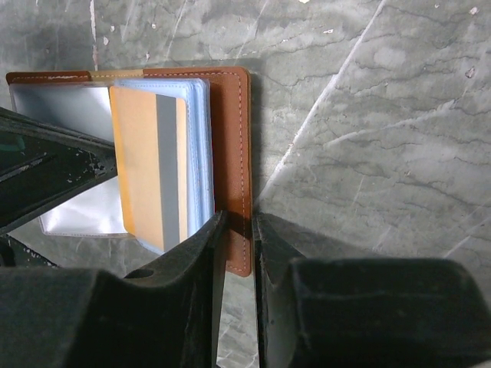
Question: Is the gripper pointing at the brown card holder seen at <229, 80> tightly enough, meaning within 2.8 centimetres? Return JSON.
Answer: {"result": false}

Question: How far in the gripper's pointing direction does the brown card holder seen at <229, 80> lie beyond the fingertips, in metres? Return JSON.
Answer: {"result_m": 0.034}

